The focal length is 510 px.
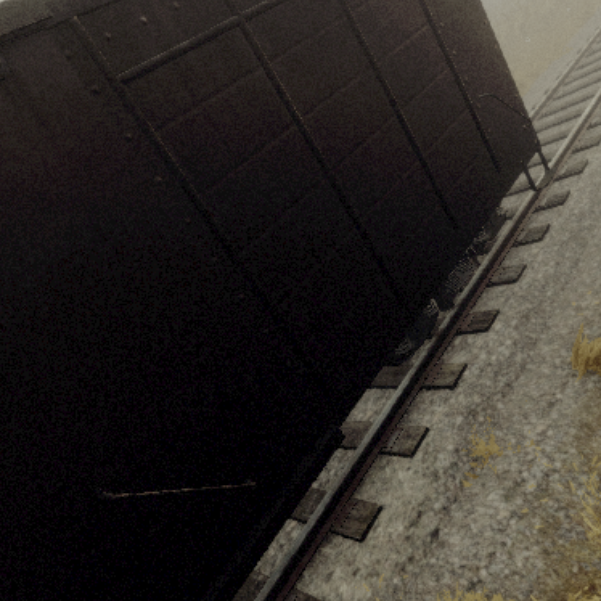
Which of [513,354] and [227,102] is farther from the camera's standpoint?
[513,354]

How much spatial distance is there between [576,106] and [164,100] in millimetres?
11271

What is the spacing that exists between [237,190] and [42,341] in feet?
6.02

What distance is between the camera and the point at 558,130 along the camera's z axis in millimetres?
11375

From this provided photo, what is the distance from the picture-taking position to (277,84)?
4345 mm

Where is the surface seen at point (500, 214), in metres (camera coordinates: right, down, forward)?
(2.83, -1.20, 7.70)

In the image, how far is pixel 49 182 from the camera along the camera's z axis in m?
3.02

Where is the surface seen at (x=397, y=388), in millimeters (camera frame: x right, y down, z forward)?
(1187, 1103, 6420)

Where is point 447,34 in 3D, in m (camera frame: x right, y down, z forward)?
(1.66, -3.03, 6.28)

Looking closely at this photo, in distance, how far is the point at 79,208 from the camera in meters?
3.11

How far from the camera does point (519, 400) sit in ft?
17.6

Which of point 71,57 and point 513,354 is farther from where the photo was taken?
point 513,354

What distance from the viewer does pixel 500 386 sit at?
5.62 metres

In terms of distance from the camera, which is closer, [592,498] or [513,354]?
[592,498]

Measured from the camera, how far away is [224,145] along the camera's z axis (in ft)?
12.9

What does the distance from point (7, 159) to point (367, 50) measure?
11.9ft

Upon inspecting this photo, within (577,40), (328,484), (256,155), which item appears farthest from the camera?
(577,40)

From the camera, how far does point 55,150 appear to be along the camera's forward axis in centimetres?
307

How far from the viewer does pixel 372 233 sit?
16.1ft

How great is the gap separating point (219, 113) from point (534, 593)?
4.22 m

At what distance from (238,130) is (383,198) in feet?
5.51

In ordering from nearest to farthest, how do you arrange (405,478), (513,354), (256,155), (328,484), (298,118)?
(256,155) → (298,118) → (405,478) → (328,484) → (513,354)

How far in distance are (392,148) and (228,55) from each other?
194 centimetres
